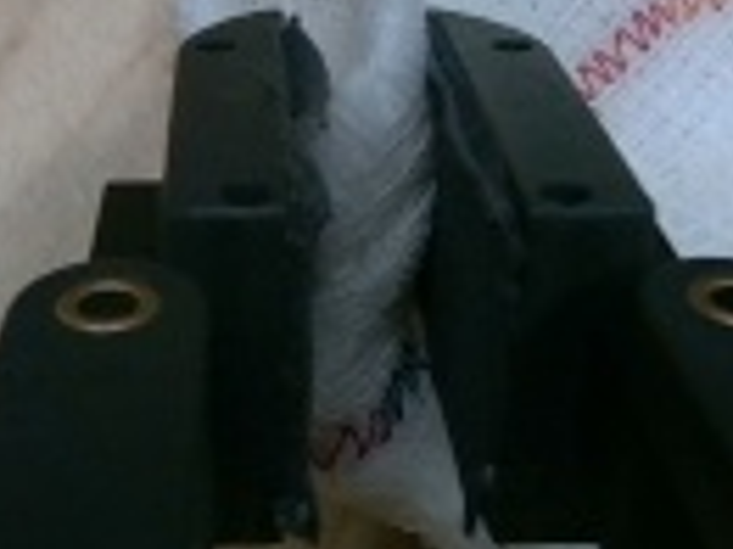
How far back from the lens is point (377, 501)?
10.0 cm
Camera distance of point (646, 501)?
7.6 cm
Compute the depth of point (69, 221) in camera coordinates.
11.3 cm
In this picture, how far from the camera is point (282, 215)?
7.8 cm
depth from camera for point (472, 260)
8.6 cm
